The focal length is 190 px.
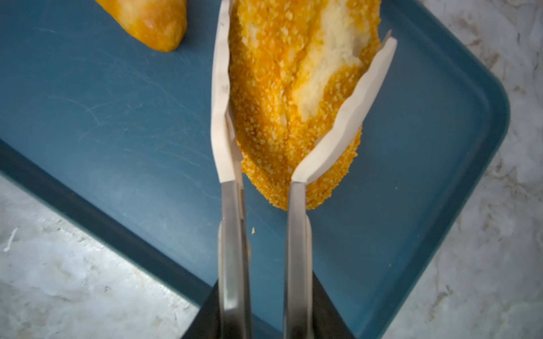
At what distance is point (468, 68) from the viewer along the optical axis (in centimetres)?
15.8

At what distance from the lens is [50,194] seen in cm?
12.9

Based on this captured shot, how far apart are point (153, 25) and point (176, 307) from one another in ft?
0.599

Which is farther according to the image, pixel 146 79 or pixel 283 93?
pixel 146 79

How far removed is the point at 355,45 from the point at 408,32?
4.49 inches

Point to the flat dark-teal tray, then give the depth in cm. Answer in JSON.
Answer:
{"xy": [88, 102], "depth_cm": 13.3}

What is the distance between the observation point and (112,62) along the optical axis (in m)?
0.133

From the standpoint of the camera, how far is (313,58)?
0.090 meters

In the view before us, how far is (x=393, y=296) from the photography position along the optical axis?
155 millimetres

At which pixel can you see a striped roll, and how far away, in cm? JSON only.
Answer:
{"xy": [150, 23], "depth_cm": 10.7}

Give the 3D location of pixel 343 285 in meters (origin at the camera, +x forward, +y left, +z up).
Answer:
(0.156, -0.062, -0.090)

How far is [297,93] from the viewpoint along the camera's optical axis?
0.093 m

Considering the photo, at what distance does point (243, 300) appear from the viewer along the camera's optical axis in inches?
2.36

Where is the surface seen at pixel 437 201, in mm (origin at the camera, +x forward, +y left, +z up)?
(161, -145, -26)

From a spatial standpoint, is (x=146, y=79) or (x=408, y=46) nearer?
(x=146, y=79)

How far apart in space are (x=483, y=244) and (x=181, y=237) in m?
0.263

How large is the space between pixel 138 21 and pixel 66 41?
0.233 feet

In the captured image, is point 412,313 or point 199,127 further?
point 412,313

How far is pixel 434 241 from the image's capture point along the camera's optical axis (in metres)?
0.154

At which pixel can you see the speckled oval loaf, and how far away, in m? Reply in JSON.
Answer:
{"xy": [279, 102], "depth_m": 0.094}
